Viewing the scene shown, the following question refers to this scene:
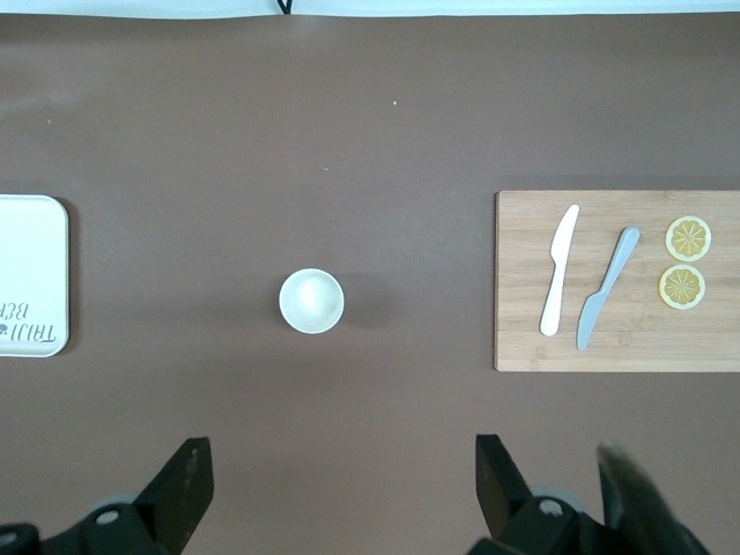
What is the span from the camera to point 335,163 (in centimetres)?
59.9

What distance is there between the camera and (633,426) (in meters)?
0.600

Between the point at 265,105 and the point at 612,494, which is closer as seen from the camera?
the point at 612,494

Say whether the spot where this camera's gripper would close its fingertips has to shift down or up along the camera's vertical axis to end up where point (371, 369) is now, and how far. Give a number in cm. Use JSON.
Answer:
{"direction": "down", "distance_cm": 6.2}

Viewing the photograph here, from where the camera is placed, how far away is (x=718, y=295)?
22.90 inches

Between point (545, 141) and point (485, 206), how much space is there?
117 mm

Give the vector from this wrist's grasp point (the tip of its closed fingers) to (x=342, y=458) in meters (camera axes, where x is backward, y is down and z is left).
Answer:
(-0.447, 0.185, 0.030)

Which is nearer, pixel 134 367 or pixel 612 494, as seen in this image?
pixel 612 494

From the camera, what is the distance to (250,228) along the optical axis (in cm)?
60.4

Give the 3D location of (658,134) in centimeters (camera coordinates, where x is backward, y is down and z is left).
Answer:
(-58.8, -19.2, -37.9)

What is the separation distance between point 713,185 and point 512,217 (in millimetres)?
274

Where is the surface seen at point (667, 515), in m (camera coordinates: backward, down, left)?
(-0.097, 0.052, -0.065)

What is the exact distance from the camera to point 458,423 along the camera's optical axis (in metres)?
0.606

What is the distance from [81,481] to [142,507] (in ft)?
2.150

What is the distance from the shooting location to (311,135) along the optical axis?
0.598 metres

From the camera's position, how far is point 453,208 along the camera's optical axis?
0.597 metres

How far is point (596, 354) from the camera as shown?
587 millimetres

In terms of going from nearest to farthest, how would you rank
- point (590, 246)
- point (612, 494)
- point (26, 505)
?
1. point (612, 494)
2. point (590, 246)
3. point (26, 505)

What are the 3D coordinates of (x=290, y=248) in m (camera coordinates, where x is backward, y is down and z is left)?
(-0.604, -0.042, 0.110)

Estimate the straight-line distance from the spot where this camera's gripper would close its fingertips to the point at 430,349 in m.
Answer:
0.450

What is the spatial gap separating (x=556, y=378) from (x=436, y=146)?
351mm

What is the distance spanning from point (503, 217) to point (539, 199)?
0.052 meters

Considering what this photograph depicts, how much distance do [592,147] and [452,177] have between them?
0.623 ft

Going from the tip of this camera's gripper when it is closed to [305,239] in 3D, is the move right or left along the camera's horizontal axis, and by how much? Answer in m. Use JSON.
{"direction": "left", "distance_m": 0.079}

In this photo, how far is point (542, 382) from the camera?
60.1 centimetres

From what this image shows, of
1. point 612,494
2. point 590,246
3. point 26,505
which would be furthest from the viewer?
point 26,505
